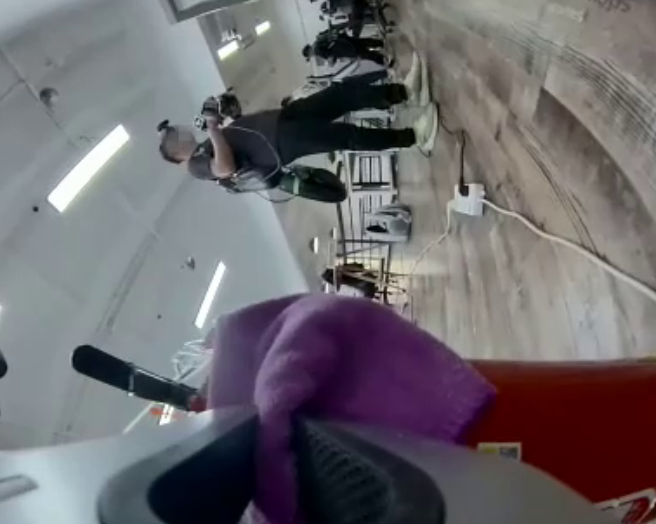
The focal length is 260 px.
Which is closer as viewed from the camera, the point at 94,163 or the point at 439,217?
the point at 439,217

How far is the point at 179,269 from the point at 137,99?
272.7 centimetres

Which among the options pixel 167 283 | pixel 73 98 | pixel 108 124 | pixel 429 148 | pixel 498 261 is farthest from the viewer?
pixel 167 283

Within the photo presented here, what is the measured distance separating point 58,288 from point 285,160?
9.024 feet

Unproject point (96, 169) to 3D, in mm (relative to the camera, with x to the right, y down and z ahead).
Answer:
(-2149, -936, 1844)

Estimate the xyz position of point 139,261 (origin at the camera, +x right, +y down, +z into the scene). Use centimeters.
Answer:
(-255.5, -4.1, 301.9)

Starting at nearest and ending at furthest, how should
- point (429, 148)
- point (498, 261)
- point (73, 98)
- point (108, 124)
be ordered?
point (498, 261), point (429, 148), point (73, 98), point (108, 124)

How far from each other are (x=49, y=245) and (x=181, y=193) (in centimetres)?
230.4

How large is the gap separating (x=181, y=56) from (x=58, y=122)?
1704 mm

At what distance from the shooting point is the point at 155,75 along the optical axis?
2631mm

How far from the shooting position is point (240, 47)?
4357 millimetres

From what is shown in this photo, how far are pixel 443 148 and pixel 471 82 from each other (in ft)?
1.523

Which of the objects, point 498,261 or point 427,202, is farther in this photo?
point 427,202

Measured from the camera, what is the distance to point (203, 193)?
173.63 inches

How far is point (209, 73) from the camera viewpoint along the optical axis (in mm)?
2728

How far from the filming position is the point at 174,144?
1.386m

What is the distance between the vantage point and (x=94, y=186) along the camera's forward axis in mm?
2282

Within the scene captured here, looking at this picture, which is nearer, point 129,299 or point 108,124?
point 108,124

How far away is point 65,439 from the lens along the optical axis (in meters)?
1.667

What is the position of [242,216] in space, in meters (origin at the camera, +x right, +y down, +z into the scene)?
(-1.755, -0.975, 5.198)

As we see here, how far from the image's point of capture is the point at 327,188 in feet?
5.189

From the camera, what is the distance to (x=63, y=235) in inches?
76.34

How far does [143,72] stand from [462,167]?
4017 millimetres
